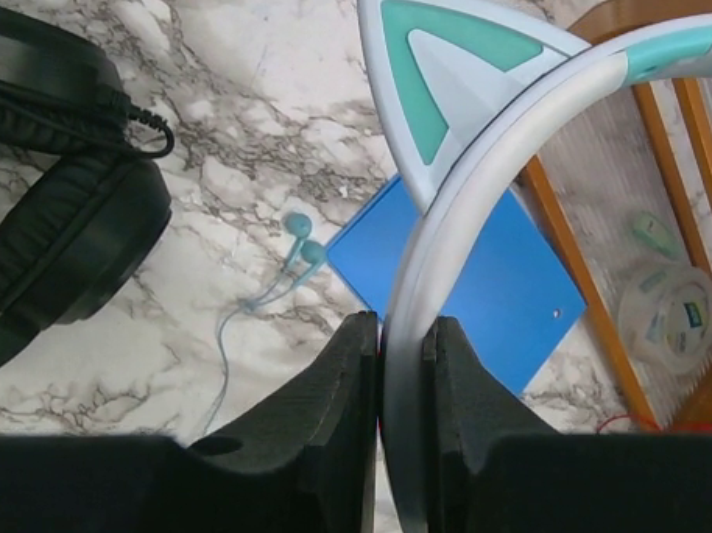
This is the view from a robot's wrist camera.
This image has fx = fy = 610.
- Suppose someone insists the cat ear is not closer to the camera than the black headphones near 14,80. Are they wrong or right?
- wrong
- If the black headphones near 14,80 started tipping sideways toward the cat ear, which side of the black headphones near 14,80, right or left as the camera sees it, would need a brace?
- right
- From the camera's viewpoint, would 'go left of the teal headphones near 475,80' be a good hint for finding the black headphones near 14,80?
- yes
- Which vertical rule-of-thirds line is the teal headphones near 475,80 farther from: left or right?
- left
